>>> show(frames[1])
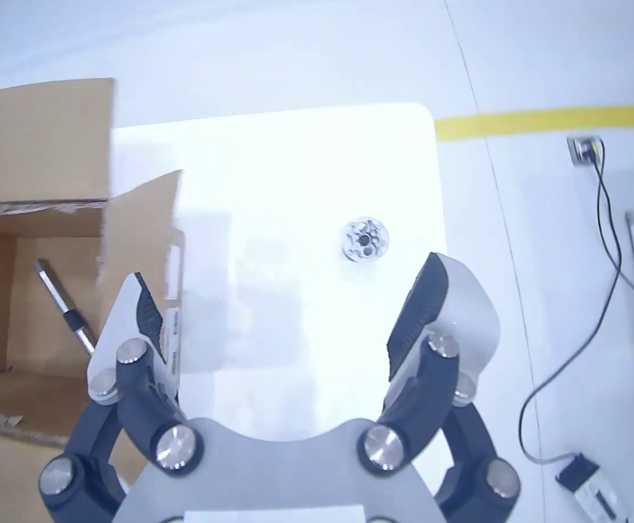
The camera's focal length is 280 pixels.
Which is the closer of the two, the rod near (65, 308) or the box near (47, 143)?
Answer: the box
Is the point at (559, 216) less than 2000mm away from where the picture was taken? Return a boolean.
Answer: true
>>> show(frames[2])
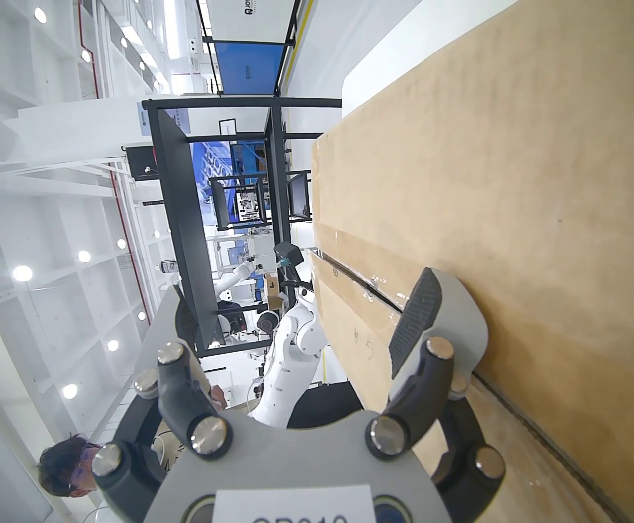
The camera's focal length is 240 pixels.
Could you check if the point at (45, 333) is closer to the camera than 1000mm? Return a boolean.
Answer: false
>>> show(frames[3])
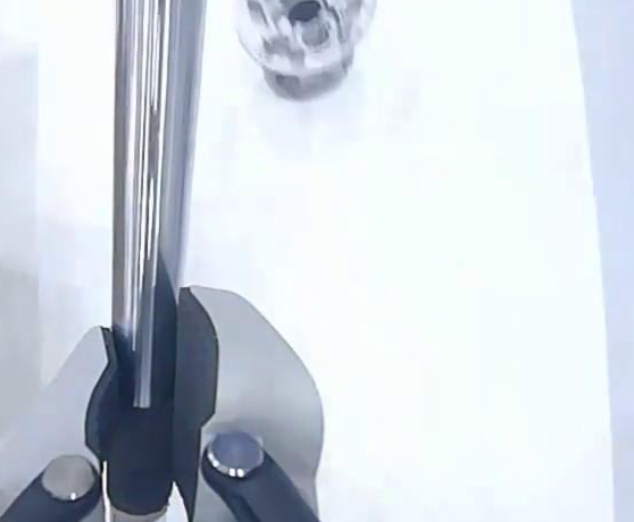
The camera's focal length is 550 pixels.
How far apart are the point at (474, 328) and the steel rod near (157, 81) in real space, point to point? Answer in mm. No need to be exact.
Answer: ~235mm
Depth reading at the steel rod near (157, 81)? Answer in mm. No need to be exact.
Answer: ~100mm
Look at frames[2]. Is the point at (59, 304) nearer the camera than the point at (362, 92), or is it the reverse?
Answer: the point at (362, 92)
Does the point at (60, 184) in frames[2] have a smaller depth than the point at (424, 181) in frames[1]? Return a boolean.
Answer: false
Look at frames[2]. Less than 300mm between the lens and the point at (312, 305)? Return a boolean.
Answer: false
